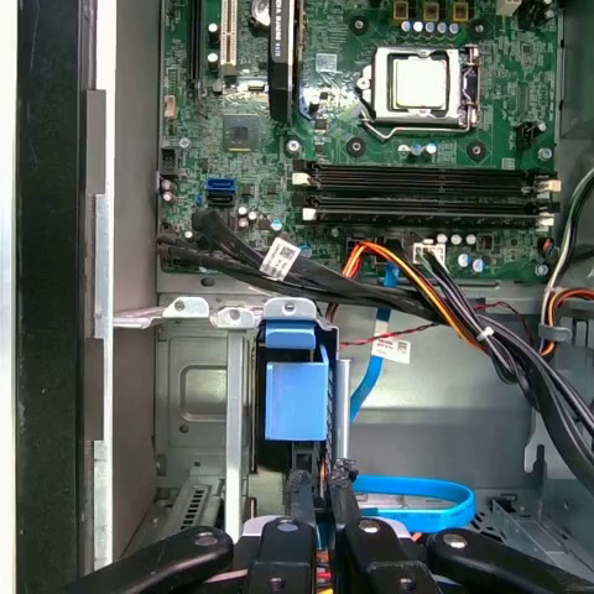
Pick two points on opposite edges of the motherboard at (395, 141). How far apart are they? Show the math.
Real size ≈ 24.3 cm
Endpoints: (160, 141), (553, 141)
Size in pixels = 553 - 160 = 393 px
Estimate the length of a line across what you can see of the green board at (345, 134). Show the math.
Real size ≈ 24.2 cm
Endpoints: (162, 134), (553, 134)
Size in pixels = 553 - 162 = 391 px
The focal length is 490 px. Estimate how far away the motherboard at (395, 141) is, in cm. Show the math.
Depth = focal length × real size / size in pixels = 490 × 24.3 / 393 = 30.3 cm
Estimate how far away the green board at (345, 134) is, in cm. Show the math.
Depth = focal length × real size / size in pixels = 490 × 24.2 / 391 = 30.3 cm
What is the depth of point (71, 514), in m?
0.146
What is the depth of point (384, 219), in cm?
28.8
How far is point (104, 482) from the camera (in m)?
0.153
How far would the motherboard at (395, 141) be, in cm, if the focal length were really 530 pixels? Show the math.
Depth = focal length × real size / size in pixels = 530 × 24.3 / 393 = 32.8 cm
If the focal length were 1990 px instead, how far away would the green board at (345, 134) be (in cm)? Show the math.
Depth = focal length × real size / size in pixels = 1990 × 24.2 / 391 = 123.2 cm
